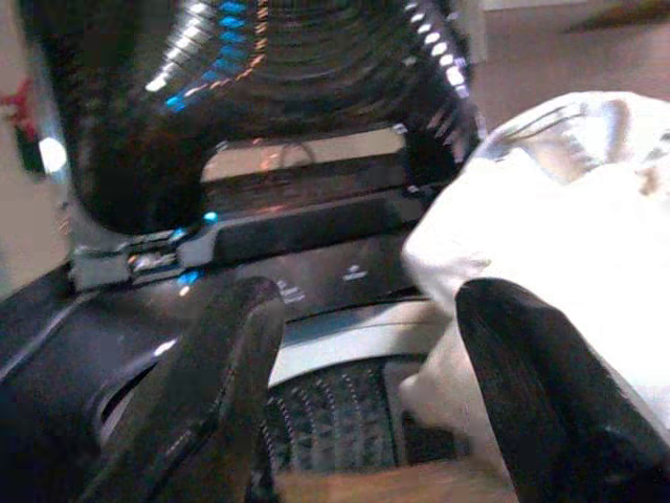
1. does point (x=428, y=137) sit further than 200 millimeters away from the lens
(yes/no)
yes
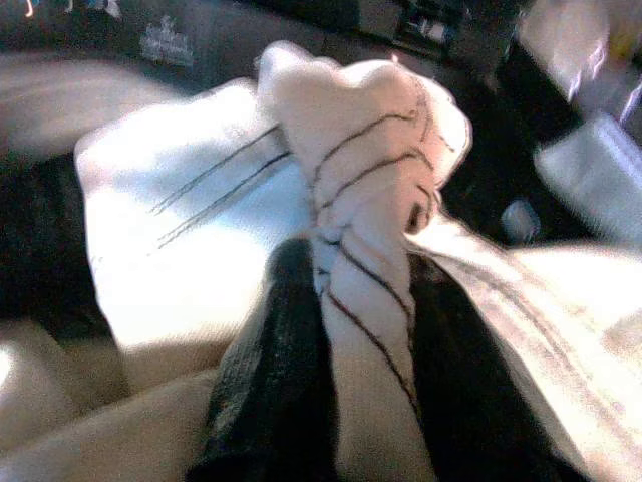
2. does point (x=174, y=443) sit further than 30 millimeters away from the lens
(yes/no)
yes
